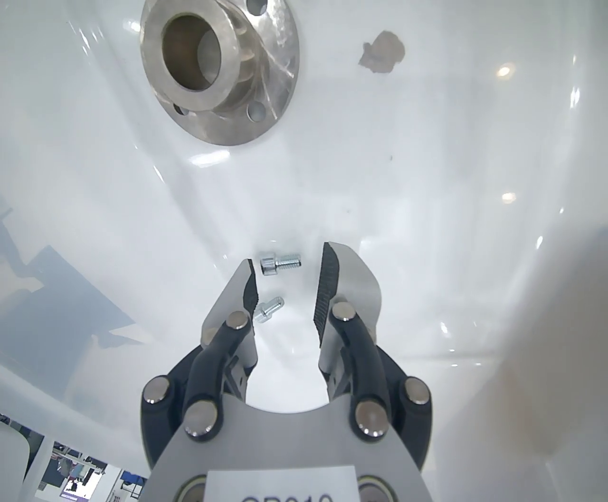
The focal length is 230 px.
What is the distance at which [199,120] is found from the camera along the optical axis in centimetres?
9.3

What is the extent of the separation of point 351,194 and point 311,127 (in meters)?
0.035

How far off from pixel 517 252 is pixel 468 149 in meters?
0.064

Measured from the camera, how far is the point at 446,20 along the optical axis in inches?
2.58

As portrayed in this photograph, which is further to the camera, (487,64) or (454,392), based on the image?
(454,392)

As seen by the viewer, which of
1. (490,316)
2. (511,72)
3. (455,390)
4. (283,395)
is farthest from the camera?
(283,395)

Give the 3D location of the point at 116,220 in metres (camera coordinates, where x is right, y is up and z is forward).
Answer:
(-0.113, 0.019, 0.143)

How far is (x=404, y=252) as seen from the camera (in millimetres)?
123

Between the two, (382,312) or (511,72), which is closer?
(511,72)

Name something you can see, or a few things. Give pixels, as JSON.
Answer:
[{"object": "flanged metal bushing", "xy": [219, 71]}]

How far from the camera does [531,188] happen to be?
0.090 m

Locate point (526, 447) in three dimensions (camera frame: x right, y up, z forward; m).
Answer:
(0.136, -0.114, 0.116)

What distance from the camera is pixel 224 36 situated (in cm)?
6.5

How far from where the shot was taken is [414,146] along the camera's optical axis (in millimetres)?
92

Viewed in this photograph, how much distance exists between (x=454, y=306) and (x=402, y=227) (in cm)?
7.1

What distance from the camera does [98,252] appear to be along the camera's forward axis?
0.535ft

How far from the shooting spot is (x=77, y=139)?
0.114m

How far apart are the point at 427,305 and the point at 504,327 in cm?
4.8
